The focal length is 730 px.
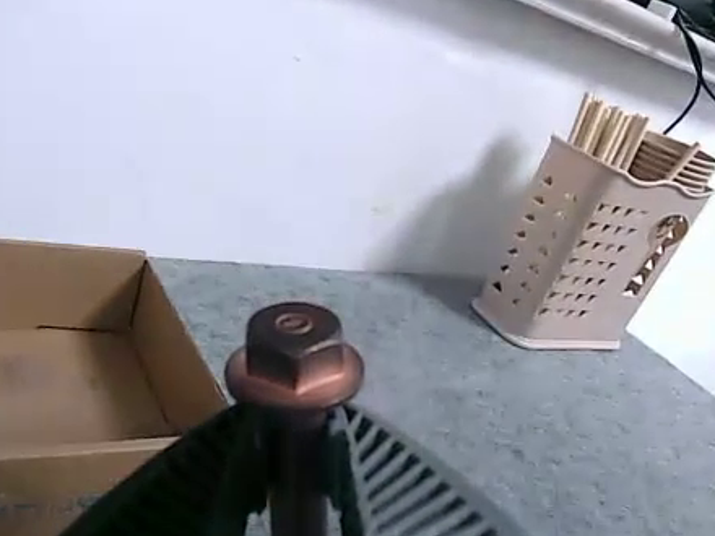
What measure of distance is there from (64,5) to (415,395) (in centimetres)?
30.6

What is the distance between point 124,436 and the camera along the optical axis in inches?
12.99

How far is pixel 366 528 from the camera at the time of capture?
9.3cm

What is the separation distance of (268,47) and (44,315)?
22.1cm

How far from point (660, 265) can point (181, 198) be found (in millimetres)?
402

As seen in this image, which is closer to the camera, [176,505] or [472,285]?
[176,505]

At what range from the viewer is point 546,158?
0.582 metres

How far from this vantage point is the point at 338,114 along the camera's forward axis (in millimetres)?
527

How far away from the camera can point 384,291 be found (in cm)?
59.9

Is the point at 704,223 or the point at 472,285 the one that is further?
the point at 704,223

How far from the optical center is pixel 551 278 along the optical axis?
57.2 cm

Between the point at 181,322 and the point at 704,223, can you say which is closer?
the point at 181,322

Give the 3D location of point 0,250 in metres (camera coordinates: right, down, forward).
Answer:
(-0.171, -0.008, 0.344)

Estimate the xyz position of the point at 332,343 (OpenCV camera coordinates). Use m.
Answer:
(-0.004, 0.012, 0.112)

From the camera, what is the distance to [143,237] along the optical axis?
1.623ft

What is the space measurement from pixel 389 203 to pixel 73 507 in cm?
39.0

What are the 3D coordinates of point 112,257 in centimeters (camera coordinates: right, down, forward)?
(-12.7, -0.6, 37.5)

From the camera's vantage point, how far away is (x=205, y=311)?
46.1 centimetres

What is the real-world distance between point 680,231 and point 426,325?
22.7 centimetres

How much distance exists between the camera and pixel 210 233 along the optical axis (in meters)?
0.521

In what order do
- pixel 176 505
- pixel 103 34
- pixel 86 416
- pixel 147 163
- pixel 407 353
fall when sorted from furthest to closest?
1. pixel 407 353
2. pixel 147 163
3. pixel 103 34
4. pixel 86 416
5. pixel 176 505

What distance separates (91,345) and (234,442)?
295mm

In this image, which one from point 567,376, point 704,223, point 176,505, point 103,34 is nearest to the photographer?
point 176,505
